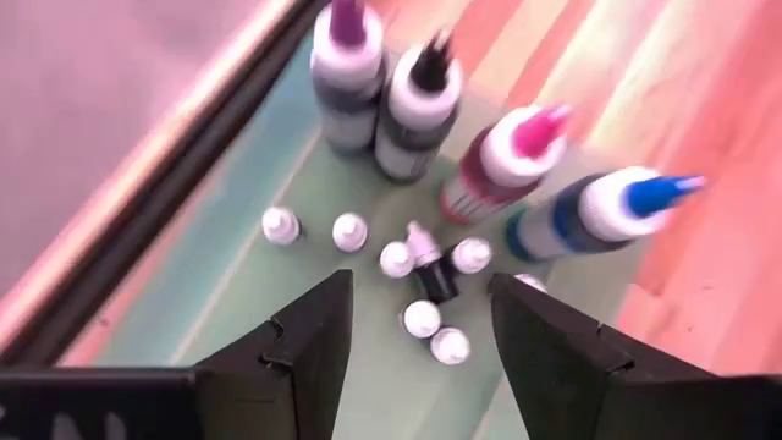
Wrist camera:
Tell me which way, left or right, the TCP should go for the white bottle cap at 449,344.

right

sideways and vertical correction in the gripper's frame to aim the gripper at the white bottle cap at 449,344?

1.6 cm right; 6.6 cm down

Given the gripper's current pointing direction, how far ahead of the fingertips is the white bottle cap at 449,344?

6.5 cm

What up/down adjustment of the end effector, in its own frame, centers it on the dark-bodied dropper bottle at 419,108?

4.5 cm up

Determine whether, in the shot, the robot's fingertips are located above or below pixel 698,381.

above

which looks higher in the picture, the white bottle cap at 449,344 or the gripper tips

the gripper tips

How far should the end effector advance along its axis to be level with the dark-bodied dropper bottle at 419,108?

7.0 cm

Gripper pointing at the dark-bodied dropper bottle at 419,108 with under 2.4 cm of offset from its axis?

nope

